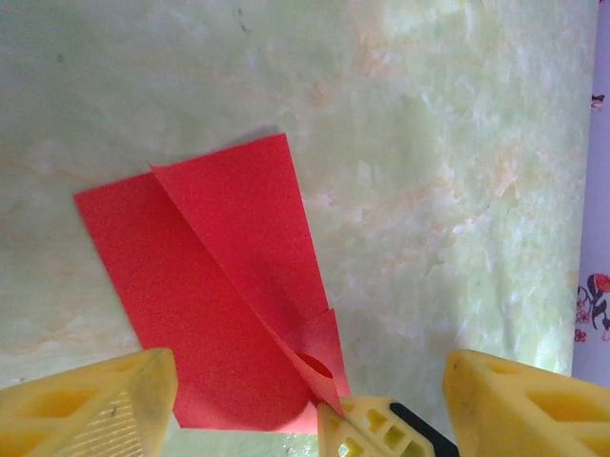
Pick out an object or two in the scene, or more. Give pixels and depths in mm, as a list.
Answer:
- paper [220,287]: 169 mm

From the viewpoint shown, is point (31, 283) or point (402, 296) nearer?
point (31, 283)

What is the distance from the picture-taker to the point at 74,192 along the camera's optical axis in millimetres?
131

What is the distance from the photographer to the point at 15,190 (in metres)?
0.12

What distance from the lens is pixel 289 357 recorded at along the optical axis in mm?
191

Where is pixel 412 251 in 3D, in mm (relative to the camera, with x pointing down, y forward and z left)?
(17, 270, -77)

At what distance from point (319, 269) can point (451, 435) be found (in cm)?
23.0

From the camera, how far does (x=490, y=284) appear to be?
14.21 inches

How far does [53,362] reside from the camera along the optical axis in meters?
0.13

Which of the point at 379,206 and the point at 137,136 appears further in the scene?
the point at 379,206

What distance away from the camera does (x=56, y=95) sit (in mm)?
126

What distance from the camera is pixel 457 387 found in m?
0.09

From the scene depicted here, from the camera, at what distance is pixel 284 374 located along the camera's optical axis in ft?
0.64

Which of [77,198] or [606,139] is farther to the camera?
[606,139]

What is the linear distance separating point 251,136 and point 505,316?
0.35 meters

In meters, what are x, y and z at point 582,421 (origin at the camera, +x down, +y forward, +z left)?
(0.033, 0.063, -0.047)

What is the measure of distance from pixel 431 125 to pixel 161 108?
0.20 metres

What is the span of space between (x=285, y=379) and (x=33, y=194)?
0.14 m
